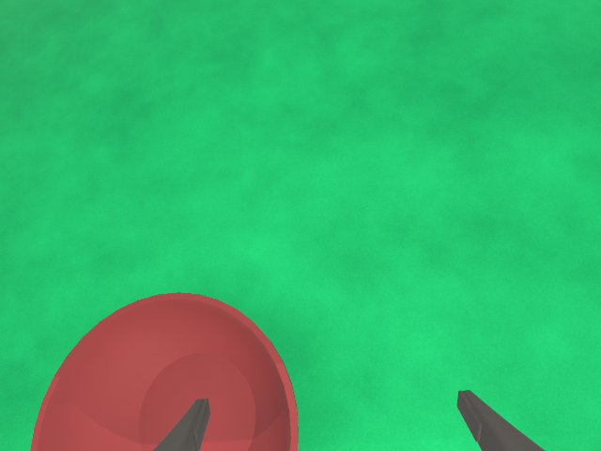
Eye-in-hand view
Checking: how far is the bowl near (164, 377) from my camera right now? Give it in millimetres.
184
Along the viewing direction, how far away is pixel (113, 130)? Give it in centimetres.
24.9
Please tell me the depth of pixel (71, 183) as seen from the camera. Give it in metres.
0.238
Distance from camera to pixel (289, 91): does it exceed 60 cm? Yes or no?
No.
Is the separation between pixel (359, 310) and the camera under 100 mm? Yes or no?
No.
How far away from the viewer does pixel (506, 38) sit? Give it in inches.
9.3
